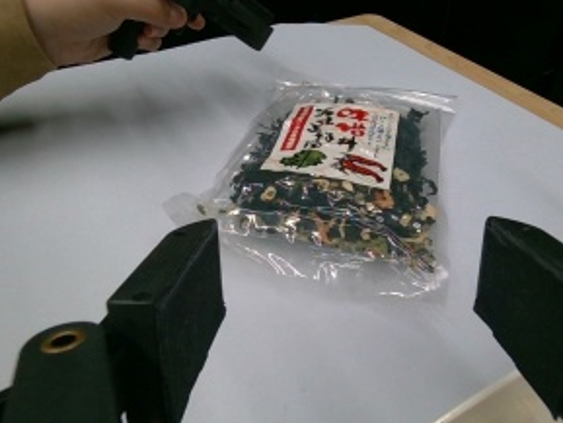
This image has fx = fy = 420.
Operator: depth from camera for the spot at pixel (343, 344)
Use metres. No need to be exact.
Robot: I'd estimate 0.25 m.
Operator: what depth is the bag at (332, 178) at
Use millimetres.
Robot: I'd say 314 mm.
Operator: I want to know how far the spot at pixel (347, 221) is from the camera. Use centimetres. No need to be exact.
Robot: Roughly 29 cm.
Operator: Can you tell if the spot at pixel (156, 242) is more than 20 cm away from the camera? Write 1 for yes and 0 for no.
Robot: 1
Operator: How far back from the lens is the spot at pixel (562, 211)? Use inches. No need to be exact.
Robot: The camera is 12 in from the spot at pixel (562, 211).
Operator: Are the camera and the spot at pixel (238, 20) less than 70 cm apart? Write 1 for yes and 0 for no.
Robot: 1
